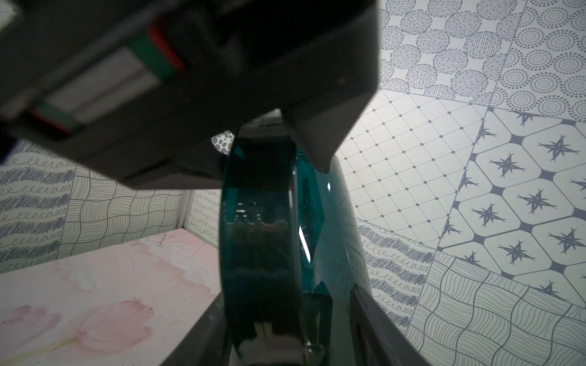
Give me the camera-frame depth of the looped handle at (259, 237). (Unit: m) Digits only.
0.06
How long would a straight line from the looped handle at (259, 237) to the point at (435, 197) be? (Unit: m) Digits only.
0.58
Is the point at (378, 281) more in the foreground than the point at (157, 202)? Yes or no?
Yes
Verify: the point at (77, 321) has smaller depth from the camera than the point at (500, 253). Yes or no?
Yes
